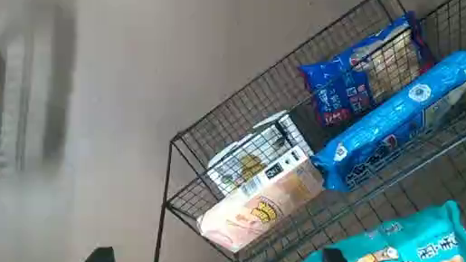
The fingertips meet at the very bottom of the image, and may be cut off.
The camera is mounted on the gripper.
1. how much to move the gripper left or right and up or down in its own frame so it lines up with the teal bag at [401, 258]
The alignment correction needed for the teal bag at [401, 258] in the gripper frame is 11.0 centimeters right and 3.5 centimeters down.
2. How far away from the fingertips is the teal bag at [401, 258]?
13.0 centimeters, roughly.
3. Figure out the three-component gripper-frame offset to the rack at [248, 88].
2.0 centimeters right, 7.1 centimeters up and 43.5 centimeters forward in the hand's frame.
